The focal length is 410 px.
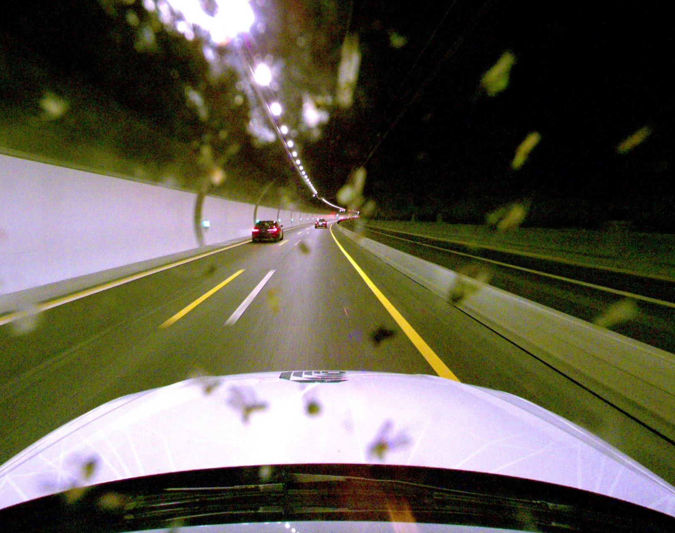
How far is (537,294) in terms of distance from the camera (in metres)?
8.21

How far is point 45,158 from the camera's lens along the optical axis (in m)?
9.31

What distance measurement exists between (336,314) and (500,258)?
33.0 feet

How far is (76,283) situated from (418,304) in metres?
8.36

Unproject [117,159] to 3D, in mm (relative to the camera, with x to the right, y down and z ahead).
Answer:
(-7247, -3424, 12484)

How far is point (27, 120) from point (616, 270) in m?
14.8

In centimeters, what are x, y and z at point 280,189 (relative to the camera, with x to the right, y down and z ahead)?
(-755, -977, 5080)

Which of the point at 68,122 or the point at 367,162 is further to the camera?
the point at 367,162

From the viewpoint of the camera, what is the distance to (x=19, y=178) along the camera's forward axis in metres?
8.70

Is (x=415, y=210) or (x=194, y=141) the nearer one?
(x=194, y=141)

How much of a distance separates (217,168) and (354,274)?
597 inches

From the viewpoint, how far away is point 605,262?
12.7 m

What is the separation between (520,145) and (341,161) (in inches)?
1211

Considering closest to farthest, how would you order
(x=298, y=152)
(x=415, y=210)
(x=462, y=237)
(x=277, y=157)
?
(x=462, y=237), (x=277, y=157), (x=298, y=152), (x=415, y=210)

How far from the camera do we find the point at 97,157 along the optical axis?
11.3 metres

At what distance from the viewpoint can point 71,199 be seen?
35.5 ft

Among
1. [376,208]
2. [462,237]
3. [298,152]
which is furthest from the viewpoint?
[376,208]

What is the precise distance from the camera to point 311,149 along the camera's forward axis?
3673 centimetres

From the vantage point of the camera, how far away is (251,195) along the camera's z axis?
123 feet

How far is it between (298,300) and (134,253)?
9.81m

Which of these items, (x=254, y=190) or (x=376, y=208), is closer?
(x=254, y=190)

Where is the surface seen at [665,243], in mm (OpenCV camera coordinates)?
(9074, -721, 12125)

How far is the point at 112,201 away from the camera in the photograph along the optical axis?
43.0ft
